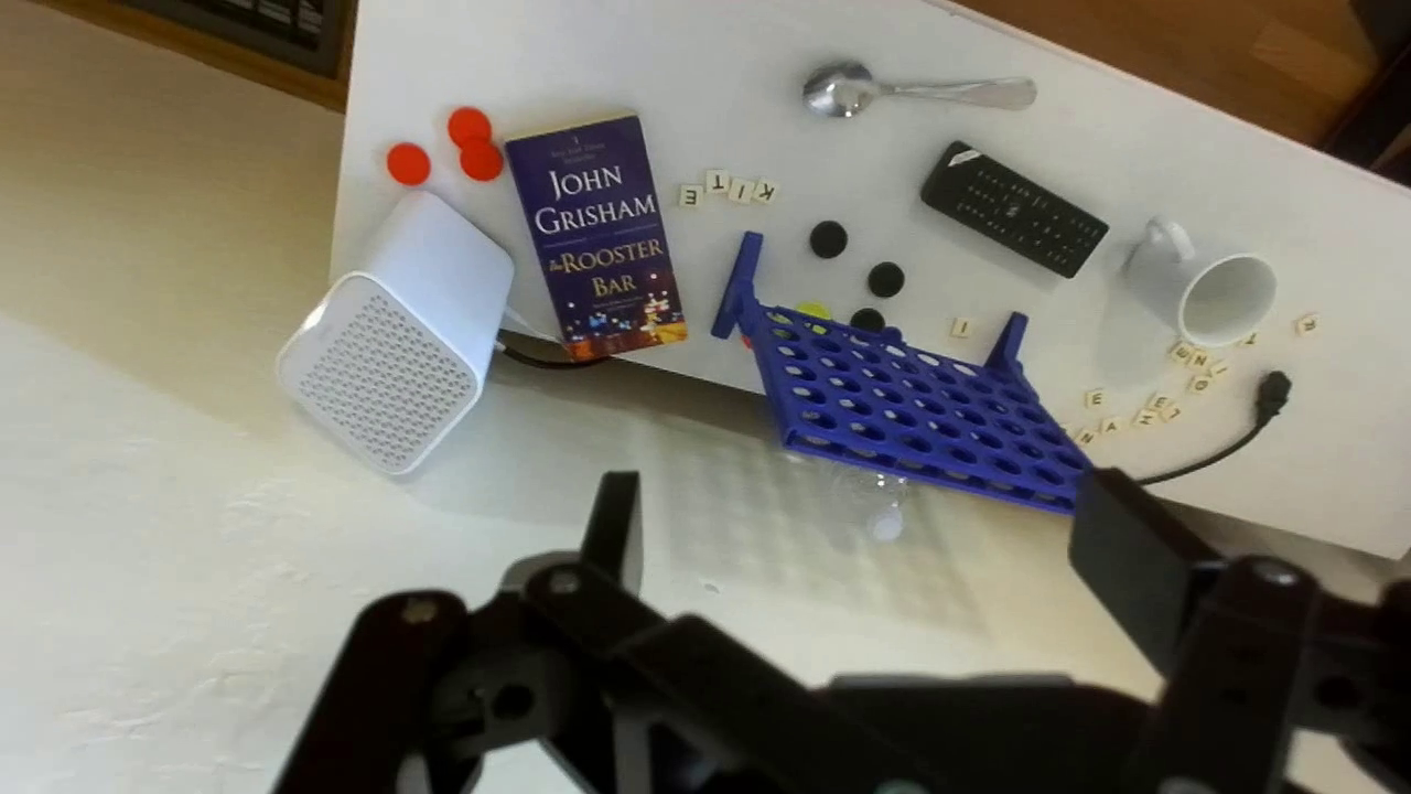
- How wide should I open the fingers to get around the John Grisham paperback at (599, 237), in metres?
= 0.105
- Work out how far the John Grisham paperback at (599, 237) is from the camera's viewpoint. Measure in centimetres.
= 65.2
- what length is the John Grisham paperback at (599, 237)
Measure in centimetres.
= 18.9
